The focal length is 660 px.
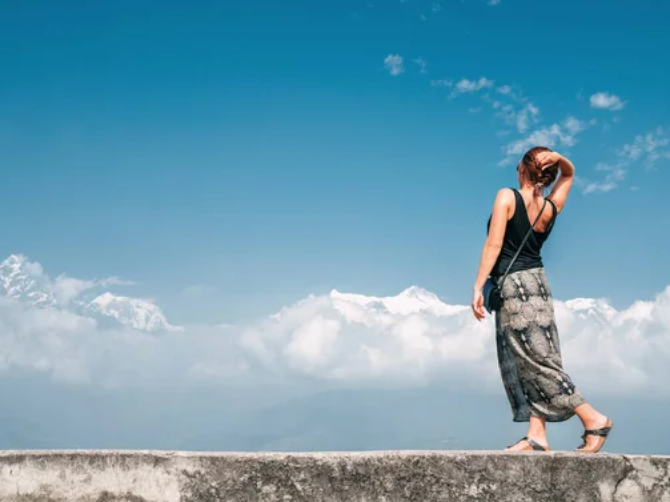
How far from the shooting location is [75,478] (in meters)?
3.99

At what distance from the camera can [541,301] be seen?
4670 mm

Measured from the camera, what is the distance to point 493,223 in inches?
188

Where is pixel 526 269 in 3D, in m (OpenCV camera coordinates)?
(1.38, 0.13, 4.78)

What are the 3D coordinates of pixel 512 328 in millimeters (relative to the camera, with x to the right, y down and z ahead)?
(1241, 541, 4643)

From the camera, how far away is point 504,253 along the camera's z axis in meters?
4.82

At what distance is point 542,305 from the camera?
183 inches

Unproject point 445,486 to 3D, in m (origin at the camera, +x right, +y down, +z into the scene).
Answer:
(0.63, 1.35, 3.80)

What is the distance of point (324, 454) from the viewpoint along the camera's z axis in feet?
12.5

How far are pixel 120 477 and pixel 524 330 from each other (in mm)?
2784

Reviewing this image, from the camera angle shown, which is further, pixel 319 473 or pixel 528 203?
pixel 528 203

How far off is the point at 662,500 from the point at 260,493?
238 centimetres

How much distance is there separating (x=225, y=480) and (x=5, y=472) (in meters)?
1.43

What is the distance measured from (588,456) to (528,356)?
2.74ft

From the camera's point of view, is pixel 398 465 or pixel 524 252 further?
pixel 524 252

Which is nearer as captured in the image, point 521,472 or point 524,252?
point 521,472

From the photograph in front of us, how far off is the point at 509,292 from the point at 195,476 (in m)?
2.44

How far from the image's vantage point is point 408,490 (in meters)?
3.79

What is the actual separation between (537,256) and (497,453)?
5.22 feet

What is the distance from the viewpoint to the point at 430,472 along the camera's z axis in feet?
12.5

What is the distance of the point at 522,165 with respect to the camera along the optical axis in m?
5.09
